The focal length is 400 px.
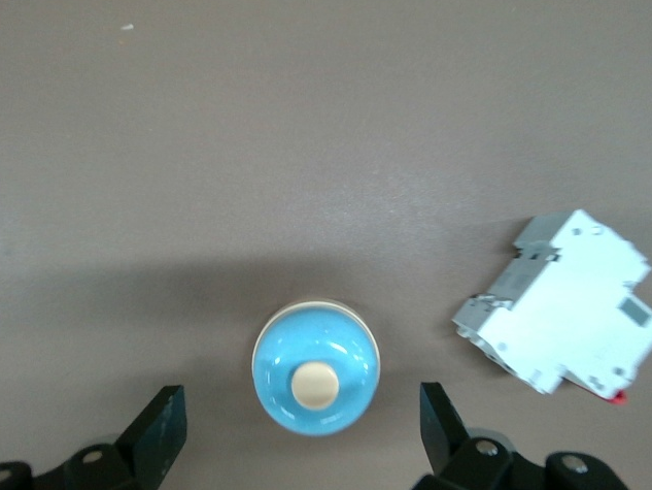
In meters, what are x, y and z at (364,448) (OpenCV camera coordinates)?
(0.020, 0.106, 0.206)

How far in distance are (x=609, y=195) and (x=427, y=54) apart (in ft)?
0.402

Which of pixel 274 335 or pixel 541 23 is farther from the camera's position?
pixel 541 23

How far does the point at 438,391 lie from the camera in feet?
0.453

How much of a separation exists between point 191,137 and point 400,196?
0.367 feet

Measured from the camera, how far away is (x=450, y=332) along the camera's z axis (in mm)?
208

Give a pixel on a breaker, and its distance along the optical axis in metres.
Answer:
[562,304], 0.174 metres

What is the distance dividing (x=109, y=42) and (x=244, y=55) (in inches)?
2.72

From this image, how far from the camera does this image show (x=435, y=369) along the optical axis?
0.681 feet

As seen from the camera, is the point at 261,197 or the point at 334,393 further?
the point at 261,197

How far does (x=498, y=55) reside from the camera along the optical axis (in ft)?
0.685

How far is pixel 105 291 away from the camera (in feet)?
0.665

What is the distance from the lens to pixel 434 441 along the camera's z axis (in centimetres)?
12.8

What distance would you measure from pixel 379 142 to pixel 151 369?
16.5 cm

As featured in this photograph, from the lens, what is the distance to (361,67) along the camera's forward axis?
0.207 meters

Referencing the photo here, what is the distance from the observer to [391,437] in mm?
207

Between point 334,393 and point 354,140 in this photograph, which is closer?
point 334,393

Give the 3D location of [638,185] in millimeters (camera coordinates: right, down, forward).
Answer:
(167, -32, 210)
